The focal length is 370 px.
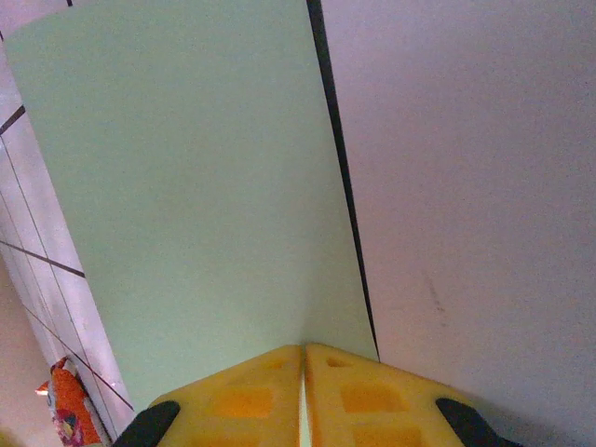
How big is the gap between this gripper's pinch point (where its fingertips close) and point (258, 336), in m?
0.018

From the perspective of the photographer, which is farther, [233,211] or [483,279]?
[233,211]

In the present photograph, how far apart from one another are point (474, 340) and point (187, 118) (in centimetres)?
8.2

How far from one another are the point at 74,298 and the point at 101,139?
182 mm

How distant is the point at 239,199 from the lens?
0.091m

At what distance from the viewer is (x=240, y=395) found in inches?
2.80

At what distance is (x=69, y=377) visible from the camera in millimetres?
360

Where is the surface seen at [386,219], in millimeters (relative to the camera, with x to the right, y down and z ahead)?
(16, -1, 65)

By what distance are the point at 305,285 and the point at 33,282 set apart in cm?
40.8

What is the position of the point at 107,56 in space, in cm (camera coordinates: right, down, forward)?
(-5.8, -5.2, 11.1)

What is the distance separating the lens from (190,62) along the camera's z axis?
0.087 m

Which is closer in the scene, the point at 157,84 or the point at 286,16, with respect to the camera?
the point at 286,16

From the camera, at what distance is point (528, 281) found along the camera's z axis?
52 mm

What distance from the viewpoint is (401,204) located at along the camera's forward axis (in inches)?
2.44

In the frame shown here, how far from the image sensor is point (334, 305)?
3.18 inches

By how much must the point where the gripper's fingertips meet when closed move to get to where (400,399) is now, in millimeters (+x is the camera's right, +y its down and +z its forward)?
(16, -4, -28)

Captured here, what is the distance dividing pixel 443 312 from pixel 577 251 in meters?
0.023

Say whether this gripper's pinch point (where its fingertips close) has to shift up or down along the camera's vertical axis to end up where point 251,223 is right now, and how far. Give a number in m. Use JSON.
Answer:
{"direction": "up", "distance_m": 0.035}

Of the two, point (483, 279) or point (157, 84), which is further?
point (157, 84)

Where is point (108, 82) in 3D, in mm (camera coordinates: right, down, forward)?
(-60, -46, 116)

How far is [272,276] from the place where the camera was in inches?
3.64

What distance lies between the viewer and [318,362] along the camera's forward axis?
0.255 feet

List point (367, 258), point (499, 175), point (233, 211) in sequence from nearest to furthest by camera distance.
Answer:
point (499, 175), point (367, 258), point (233, 211)

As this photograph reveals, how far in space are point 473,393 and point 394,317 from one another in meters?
0.018

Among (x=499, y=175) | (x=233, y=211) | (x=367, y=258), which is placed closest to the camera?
(x=499, y=175)

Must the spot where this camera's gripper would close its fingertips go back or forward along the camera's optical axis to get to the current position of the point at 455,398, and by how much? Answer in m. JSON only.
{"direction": "back", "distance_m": 0.026}

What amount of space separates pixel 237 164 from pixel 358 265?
3.8cm
